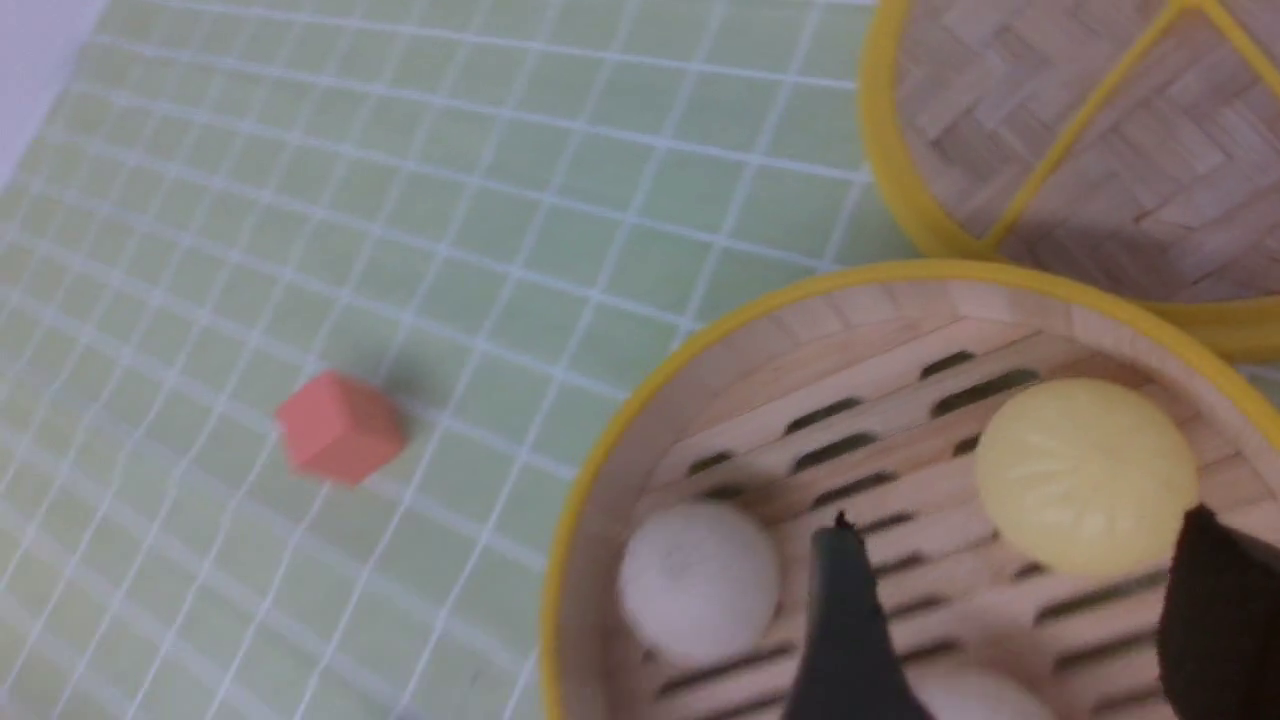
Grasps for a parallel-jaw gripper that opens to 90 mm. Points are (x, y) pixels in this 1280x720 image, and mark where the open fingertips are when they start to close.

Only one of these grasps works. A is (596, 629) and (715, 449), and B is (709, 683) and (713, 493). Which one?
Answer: B

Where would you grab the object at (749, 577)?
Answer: [[681, 694], [745, 480]]

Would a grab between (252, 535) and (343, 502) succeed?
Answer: No

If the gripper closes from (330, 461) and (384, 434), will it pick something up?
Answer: No

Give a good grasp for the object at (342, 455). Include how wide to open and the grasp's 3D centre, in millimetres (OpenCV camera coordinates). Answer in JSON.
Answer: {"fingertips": [[350, 356], [372, 508]], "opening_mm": 81, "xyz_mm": [-140, 25, 427]}

